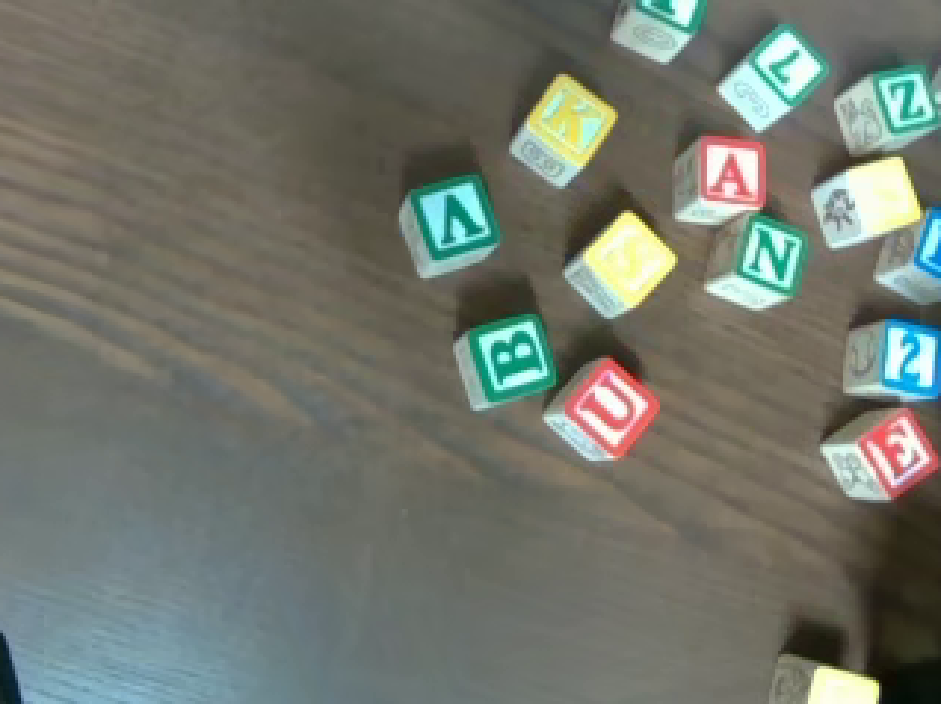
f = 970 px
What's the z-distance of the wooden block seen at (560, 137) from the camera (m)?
0.394
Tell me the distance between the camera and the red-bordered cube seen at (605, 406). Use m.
0.380
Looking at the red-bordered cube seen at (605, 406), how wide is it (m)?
0.035
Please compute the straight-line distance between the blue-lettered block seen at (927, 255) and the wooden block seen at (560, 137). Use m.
0.172
